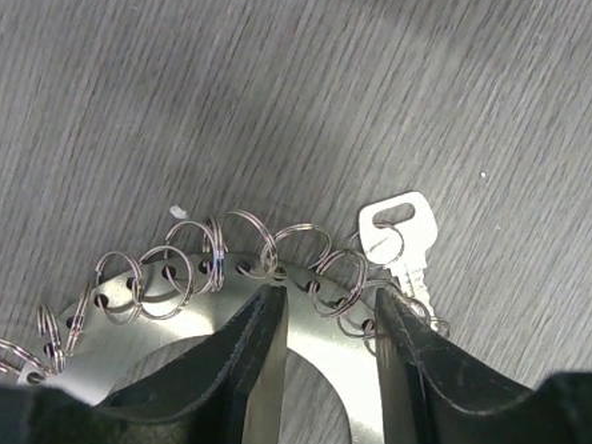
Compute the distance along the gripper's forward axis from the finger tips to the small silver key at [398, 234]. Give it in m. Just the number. 0.025
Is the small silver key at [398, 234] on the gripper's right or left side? right
